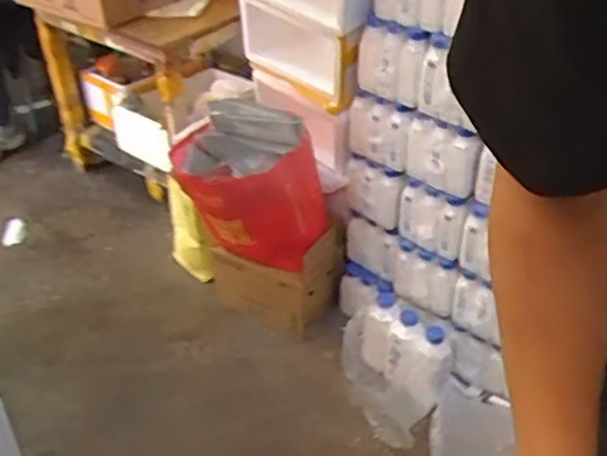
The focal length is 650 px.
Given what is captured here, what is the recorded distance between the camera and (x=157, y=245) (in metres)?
1.860

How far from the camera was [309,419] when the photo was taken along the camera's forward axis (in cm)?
139.7

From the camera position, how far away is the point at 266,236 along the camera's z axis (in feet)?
4.595

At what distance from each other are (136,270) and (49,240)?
0.939 ft

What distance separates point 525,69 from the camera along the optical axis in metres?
0.309

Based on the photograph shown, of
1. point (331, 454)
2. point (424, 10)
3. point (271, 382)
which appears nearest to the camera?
point (424, 10)

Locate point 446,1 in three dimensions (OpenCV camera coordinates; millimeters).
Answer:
(241, -382, 1101)

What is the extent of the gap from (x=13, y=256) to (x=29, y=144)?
52.1cm

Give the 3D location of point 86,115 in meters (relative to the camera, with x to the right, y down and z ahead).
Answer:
(-0.678, -0.351, 2.067)

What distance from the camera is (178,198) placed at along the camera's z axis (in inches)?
64.23

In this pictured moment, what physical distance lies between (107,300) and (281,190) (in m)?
0.608

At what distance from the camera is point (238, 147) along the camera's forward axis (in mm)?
1347

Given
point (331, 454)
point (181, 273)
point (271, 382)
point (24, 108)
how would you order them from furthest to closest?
1. point (24, 108)
2. point (181, 273)
3. point (271, 382)
4. point (331, 454)

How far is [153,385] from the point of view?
1.456 m

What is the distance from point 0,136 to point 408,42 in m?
1.586

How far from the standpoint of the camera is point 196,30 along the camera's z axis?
171.1 cm

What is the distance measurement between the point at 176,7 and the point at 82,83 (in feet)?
1.538

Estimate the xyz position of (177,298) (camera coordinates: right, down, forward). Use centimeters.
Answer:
(-31.8, 17.8, 165.1)

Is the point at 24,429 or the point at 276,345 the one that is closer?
the point at 24,429

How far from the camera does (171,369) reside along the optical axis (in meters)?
1.486

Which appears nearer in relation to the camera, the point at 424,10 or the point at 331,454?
the point at 424,10

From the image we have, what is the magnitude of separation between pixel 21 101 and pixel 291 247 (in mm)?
1550
